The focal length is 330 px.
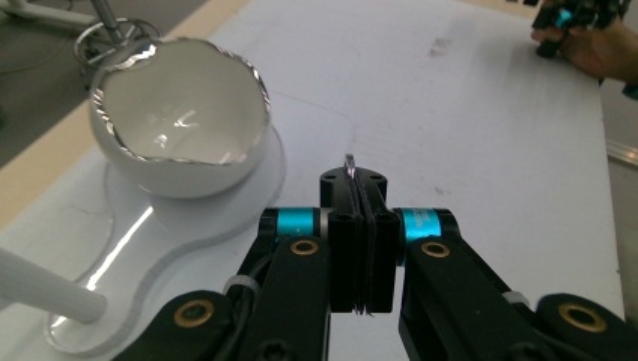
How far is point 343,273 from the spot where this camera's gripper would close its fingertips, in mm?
35

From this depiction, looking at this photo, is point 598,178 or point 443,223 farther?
point 598,178

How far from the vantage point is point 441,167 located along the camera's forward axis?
1.109ft

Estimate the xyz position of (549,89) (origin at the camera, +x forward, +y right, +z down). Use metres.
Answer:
(0.420, 0.299, -0.118)

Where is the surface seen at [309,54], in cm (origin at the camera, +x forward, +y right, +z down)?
(43.2, -1.3, -16.7)

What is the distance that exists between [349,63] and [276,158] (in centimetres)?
19.0

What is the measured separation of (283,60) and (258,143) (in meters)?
0.207

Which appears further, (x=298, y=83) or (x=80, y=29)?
(x=80, y=29)

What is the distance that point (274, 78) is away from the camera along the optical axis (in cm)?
40.0

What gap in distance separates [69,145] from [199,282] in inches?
8.83

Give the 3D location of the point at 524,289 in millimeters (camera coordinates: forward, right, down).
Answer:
(271, 171, 91)

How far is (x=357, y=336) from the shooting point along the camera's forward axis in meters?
0.243

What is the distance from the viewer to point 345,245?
0.268 feet

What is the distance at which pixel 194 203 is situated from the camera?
284 mm

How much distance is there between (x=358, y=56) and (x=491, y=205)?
252mm

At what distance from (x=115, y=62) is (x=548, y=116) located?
0.451 metres

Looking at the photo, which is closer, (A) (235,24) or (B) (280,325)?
(B) (280,325)

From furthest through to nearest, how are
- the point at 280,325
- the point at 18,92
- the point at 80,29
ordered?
the point at 80,29 → the point at 18,92 → the point at 280,325

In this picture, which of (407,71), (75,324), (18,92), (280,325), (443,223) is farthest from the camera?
(18,92)

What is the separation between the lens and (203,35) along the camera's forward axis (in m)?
0.473

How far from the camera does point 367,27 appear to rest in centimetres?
47.7

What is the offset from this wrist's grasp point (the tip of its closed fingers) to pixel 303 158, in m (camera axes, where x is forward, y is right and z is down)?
(0.221, -0.026, -0.030)

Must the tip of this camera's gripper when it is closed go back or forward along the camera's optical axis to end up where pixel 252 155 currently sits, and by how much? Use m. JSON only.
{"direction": "forward", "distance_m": 0.143}

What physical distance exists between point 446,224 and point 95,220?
0.296 meters

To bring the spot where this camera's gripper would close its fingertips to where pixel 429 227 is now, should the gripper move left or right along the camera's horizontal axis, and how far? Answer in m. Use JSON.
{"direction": "right", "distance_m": 0.019}

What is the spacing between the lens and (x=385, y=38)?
0.463 metres

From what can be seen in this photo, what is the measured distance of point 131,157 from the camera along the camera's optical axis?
0.214m
